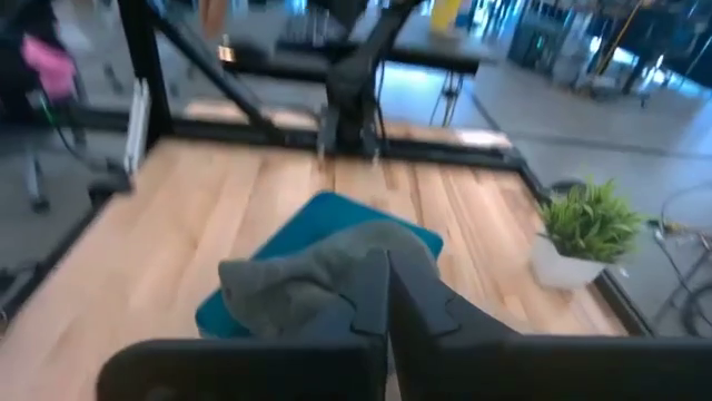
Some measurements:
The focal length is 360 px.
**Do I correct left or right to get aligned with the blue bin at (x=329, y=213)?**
Left

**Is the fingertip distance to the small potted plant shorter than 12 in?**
No

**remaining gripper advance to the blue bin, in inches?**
14.2 in

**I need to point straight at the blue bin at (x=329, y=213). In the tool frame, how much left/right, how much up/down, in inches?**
1.7 in left; 5.2 in down

